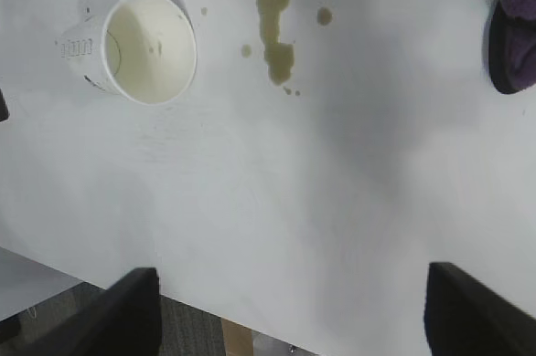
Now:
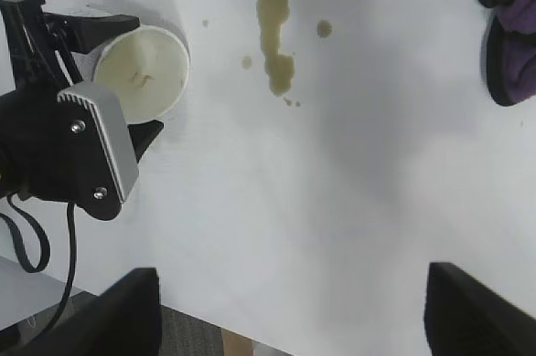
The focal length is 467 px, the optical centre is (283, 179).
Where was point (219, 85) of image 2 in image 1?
[219, 74]
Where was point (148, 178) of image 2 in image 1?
[147, 168]
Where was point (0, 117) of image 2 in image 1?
moved
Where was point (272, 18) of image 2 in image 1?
[271, 6]
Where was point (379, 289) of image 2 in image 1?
[378, 279]
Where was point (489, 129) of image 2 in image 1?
[491, 118]
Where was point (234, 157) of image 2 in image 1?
[234, 147]
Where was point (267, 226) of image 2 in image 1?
[267, 217]
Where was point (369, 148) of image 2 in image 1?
[370, 137]
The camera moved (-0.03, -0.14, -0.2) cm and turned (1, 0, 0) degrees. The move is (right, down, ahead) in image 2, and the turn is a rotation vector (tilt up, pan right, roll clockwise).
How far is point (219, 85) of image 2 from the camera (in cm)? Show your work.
Match in image 1: (219, 74)
Lens distortion: small
Without the rotation = (219, 74) rotated by (-1, 0, 0) degrees = (219, 83)
Disparity in y = 83 - 85 = -2 px, too small to triangulate
Depth by eye ≈ 39.8 cm
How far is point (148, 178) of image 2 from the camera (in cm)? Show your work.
Match in image 1: (147, 168)
Lens distortion: small
Without the rotation = (147, 168) rotated by (-1, 0, 0) degrees = (147, 176)
Disparity in y = 176 - 178 = -2 px, too small to triangulate
Depth by eye ≈ 47.5 cm
